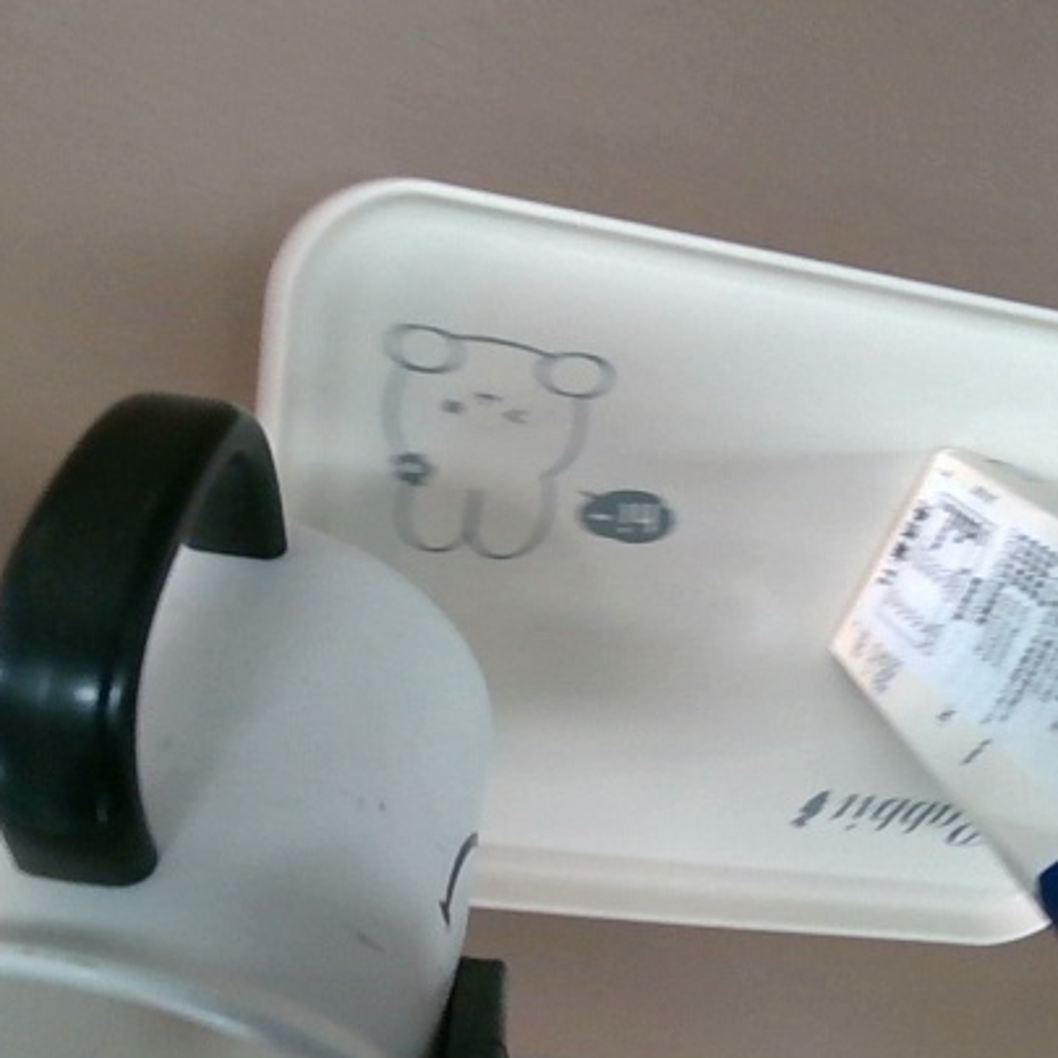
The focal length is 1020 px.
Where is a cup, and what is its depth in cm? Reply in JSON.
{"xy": [181, 865], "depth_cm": 11.8}
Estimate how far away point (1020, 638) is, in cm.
25.3
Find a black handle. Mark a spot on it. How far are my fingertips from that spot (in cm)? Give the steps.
Where the fingertips would meet: at (436, 1020), depth ~ 16.4 cm
Black handle: at (103, 630), depth ~ 9.8 cm
Ahead = object depth - fingertip depth = 9.8 - 16.4 = -6.6 cm
Right of the fingertips ~ -2.8 cm
Down from the fingertips ~ -6.3 cm
Distance = sqrt(ahead**2 + right**2 + down**2) = sqrt((-6.6)**2 + (-2.8)**2 + (-6.3)**2) = 9.5 cm
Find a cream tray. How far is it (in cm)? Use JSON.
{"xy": [701, 343], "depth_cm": 27.2}
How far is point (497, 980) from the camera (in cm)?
15.3
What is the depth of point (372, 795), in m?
0.14
